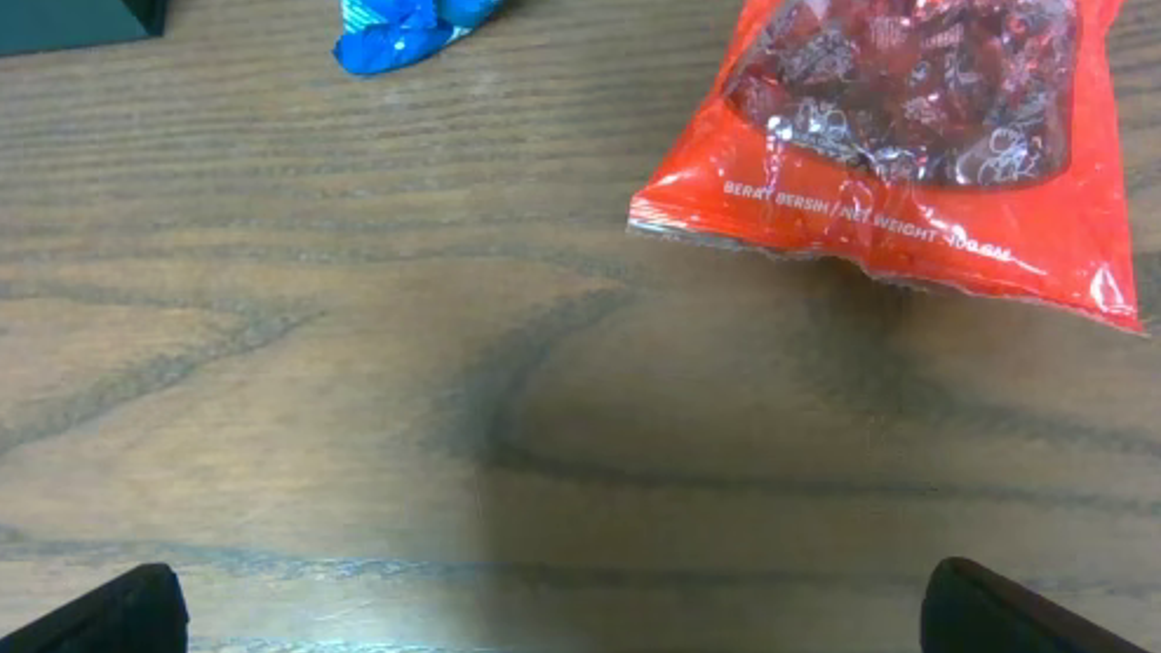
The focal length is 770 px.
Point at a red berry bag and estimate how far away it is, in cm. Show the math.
Pixel: (896, 144)
Endpoints: (696, 116), (1117, 126)
Span in pixels = √((1117 − 696)² + (126 − 116)²) = 421 px
Real span ≈ 9.4 cm
Distance from the camera = focal length × real span ÷ span in pixels = 770 × 9.4 ÷ 421 = 17.2 cm
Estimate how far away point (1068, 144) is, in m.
0.167
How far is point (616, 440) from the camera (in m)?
0.181
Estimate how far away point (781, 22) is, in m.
0.181
